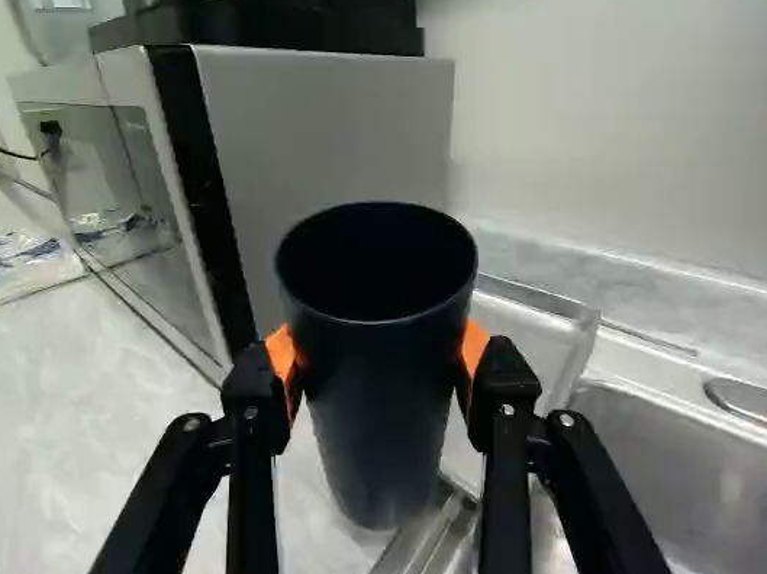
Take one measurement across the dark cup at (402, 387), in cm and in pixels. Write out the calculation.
Real size ≈ 16.6 cm
Opposite edges: (365, 204), (426, 500)
Apparent size = √((426 - 365)² + (500 - 204)²) = 302 px
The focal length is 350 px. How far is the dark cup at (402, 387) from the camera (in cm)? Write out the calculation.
Depth = focal length × real size / apparent size = 350 × 16.6 / 302 = 19.2 cm
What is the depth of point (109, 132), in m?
0.28
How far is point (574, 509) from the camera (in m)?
0.10
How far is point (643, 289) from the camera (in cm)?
44.9
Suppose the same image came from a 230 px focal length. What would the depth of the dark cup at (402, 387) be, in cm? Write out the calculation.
Depth = focal length × real size / apparent size = 230 × 16.6 / 302 = 12.6 cm
